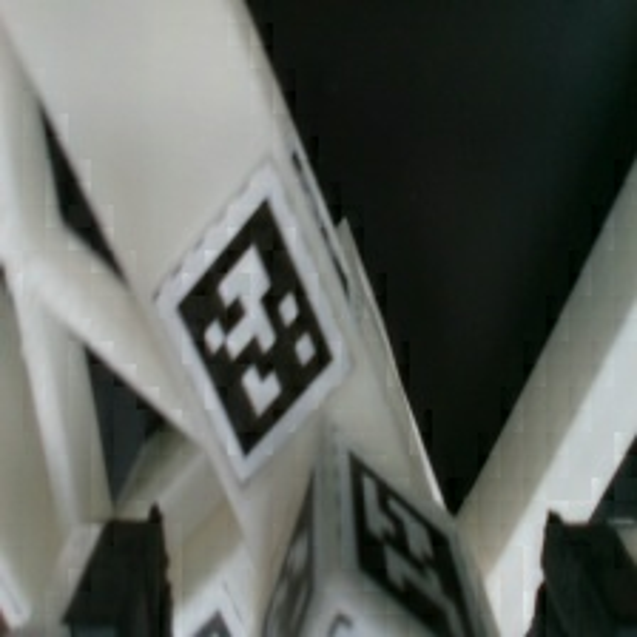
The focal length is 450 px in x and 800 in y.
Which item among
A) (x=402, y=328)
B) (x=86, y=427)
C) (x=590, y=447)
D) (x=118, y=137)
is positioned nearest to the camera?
(x=118, y=137)

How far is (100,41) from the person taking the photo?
7.1cm

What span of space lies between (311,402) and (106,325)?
0.137 ft

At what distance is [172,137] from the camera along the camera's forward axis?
0.074 m

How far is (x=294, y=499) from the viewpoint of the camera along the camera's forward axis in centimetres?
8.4

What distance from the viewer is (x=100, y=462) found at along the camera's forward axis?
0.104 meters

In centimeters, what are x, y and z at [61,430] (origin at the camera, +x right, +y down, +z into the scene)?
(-5.3, 1.3, 9.2)

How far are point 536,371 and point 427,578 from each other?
0.138 meters

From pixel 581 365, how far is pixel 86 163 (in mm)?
162

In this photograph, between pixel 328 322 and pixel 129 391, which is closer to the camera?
pixel 328 322

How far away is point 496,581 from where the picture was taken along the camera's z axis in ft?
0.545

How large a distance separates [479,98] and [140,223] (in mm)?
135

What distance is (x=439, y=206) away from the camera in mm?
176

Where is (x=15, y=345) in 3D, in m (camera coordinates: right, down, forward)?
(-0.065, 0.004, 0.095)

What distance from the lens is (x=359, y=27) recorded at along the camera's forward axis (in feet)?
0.541

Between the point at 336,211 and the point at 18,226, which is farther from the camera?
the point at 336,211

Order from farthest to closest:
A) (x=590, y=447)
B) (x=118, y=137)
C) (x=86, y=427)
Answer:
(x=590, y=447) → (x=86, y=427) → (x=118, y=137)

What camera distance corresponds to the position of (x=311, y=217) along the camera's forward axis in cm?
7.6

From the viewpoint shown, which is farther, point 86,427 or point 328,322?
point 86,427

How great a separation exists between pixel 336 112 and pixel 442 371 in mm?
74

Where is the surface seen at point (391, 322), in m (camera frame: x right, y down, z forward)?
(0.028, 0.002, 0.184)

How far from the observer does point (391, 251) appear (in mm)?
179

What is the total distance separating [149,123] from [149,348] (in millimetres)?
28
